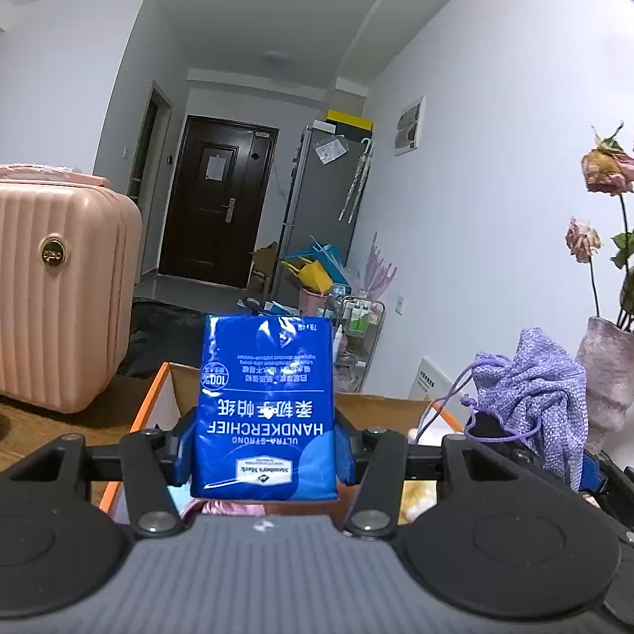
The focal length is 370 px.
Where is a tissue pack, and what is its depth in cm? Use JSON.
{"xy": [266, 414], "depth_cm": 12.7}
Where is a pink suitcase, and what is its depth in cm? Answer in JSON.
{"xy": [16, 276], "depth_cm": 28.4}
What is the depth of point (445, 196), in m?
1.43
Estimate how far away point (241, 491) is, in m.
0.12
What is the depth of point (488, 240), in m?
1.08
